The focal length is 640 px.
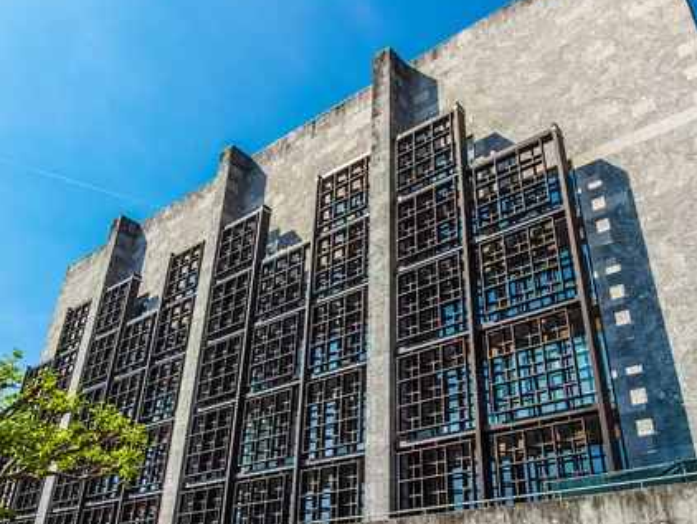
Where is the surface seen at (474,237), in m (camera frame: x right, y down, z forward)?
(4.13, -0.81, 20.87)

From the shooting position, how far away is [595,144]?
67.7 ft

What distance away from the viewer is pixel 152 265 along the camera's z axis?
37470 mm

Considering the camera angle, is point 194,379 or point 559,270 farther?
point 194,379

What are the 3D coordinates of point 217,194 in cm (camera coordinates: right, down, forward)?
(-668, -345, 3330)

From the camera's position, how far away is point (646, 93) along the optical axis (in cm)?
2016

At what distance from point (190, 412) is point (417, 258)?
12.0 m

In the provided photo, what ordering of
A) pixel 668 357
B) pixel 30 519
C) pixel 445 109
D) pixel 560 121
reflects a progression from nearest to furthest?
pixel 668 357 → pixel 560 121 → pixel 445 109 → pixel 30 519

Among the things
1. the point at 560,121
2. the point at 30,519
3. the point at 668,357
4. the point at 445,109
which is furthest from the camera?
the point at 30,519

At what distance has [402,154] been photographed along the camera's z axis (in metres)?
25.0

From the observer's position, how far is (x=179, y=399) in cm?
2815

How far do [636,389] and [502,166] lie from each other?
334 inches

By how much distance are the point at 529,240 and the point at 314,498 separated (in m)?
10.9

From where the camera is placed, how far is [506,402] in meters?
17.9

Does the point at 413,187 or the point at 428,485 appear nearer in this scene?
the point at 428,485

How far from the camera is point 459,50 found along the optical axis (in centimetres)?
2685

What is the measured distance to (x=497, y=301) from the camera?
1929 cm

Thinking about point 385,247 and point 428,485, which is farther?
point 385,247

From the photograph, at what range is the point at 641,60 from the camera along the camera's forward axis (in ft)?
68.3

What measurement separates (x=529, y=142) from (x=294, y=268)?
1114 cm

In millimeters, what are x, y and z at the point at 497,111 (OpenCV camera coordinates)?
(5647, -5667, 24169)

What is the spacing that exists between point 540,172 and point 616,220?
274 centimetres

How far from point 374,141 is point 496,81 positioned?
5267 mm
